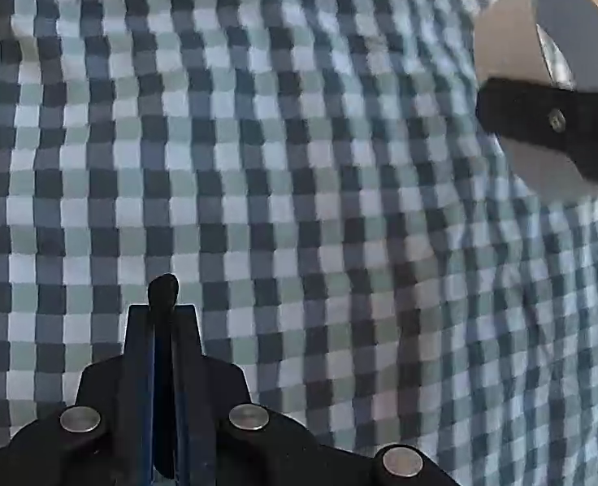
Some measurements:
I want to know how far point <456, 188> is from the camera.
20.7cm, roughly.

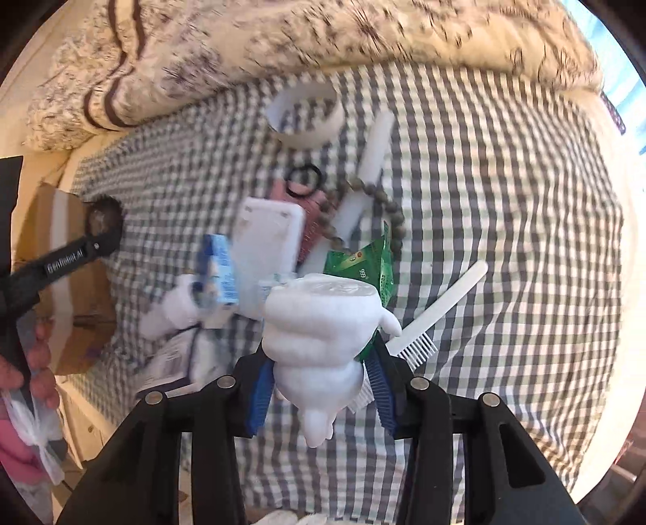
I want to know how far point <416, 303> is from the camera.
19.9cm, roughly.

